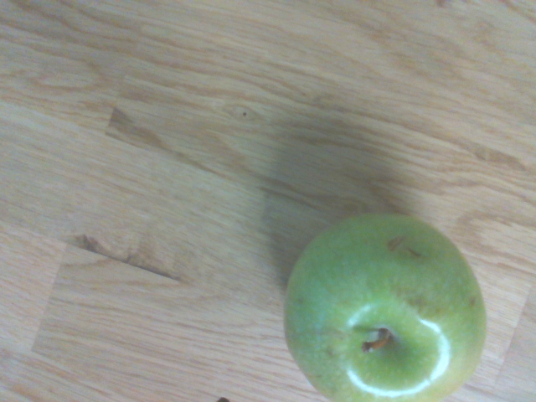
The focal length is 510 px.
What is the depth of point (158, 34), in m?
0.22
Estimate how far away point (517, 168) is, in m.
0.22
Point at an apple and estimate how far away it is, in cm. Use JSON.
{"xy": [386, 311], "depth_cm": 16.6}
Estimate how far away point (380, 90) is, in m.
0.22
